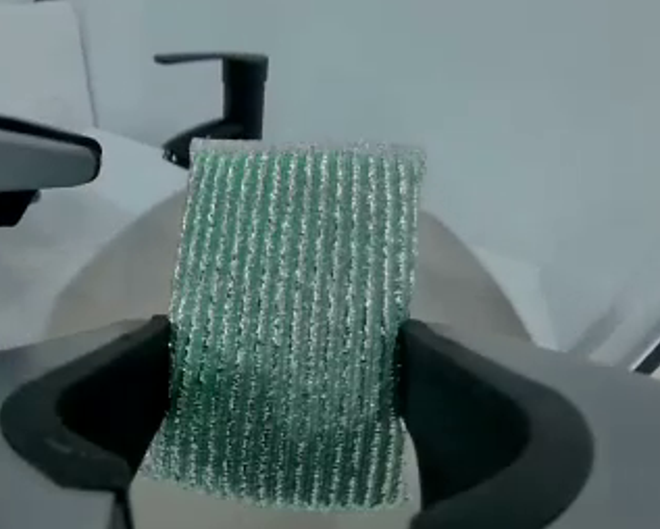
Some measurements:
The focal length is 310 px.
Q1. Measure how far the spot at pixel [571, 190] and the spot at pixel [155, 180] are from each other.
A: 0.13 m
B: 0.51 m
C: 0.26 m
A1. B

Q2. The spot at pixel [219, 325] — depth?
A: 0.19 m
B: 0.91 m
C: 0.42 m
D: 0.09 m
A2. D

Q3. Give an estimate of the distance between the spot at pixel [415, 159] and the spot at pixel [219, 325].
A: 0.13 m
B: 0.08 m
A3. B

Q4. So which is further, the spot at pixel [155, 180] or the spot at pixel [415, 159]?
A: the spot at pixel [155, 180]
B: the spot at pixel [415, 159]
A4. A

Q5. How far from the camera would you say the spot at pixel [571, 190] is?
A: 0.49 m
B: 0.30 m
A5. B

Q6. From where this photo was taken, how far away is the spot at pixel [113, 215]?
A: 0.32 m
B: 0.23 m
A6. A

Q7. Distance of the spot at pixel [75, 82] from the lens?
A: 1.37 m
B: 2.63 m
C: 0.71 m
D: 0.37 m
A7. D

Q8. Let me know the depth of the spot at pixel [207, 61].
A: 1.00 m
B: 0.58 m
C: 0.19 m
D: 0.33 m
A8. D

